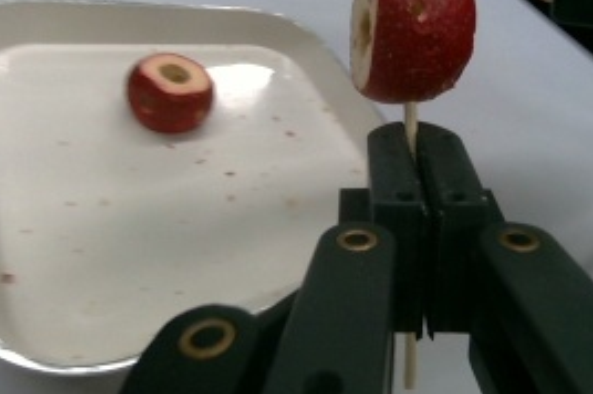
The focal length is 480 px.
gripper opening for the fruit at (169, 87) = 3 cm.
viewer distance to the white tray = 15 cm.
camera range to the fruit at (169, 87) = 17 cm.
